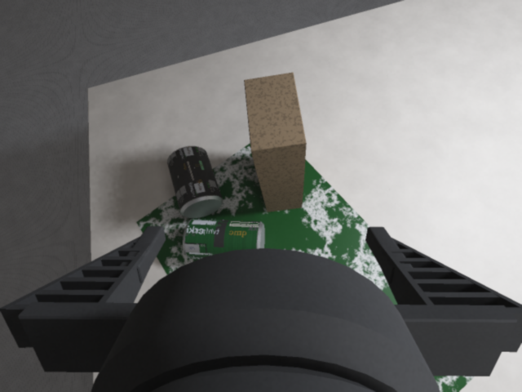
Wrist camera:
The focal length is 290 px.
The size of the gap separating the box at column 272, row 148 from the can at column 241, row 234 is 2.9 centimeters.
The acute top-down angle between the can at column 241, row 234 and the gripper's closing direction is 4°.
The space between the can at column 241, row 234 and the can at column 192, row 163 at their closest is 1.1 centimeters.
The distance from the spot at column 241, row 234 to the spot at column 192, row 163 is 15.0 centimeters.
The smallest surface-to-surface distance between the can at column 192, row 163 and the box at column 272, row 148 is 7.2 centimeters.
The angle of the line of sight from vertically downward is 23°.
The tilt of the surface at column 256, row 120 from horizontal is 0°.
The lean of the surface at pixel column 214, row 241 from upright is 73°.
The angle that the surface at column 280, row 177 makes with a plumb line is 0°.
